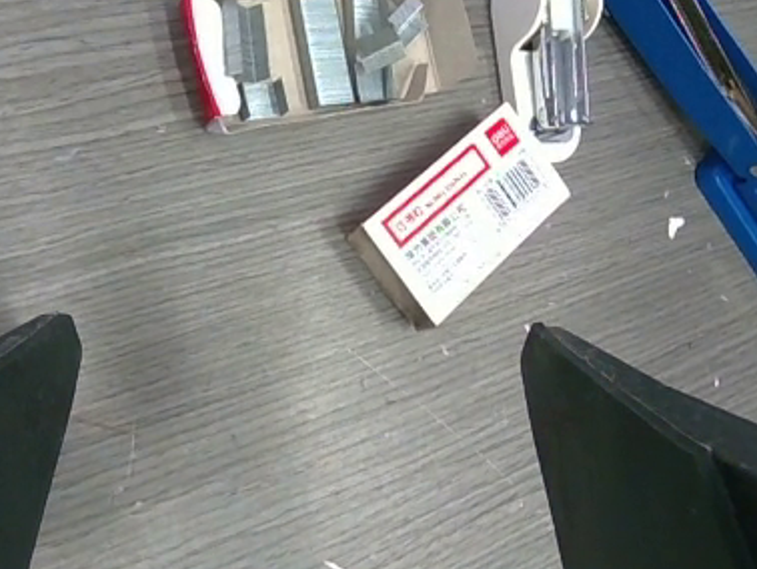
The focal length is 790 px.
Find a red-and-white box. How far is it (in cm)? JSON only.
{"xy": [443, 233], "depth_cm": 23.5}
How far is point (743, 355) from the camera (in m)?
0.31
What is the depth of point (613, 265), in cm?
28.5
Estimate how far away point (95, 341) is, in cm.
20.6
